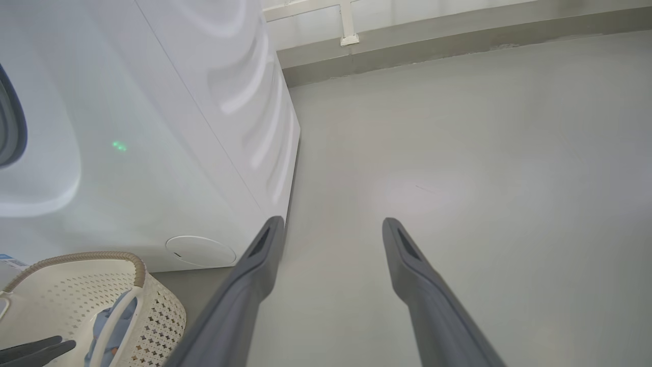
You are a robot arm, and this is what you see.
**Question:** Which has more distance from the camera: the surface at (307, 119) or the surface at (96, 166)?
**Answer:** The surface at (307, 119)

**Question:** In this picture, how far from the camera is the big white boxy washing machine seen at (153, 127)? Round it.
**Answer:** 7 inches

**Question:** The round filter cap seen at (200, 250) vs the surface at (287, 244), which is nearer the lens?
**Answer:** The round filter cap seen at (200, 250)

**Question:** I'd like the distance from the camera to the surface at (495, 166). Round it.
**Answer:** 15 inches

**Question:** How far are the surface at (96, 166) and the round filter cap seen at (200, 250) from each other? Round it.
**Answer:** 6 inches

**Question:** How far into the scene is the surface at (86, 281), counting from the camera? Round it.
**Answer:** 13 inches

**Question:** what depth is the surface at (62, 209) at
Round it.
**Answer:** 10 inches

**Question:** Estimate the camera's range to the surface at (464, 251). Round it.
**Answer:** 13 inches

